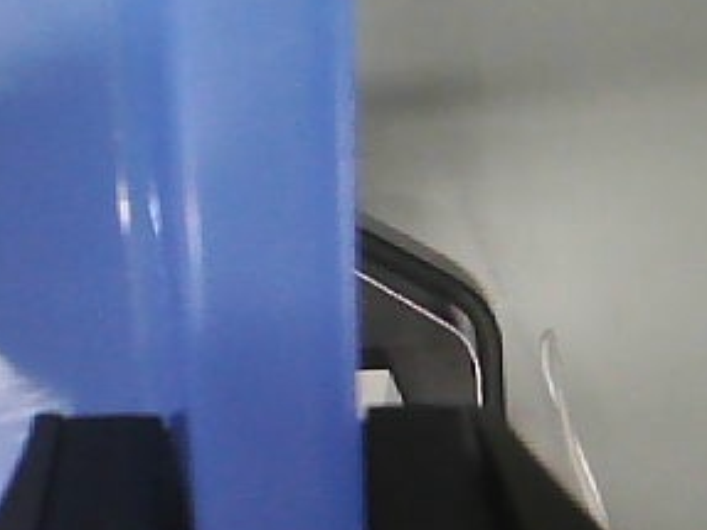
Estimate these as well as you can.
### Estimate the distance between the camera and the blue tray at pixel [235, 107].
3.8 inches

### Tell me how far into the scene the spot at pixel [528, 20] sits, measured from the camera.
39.5 inches

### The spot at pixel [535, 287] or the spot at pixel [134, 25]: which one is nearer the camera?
the spot at pixel [134, 25]

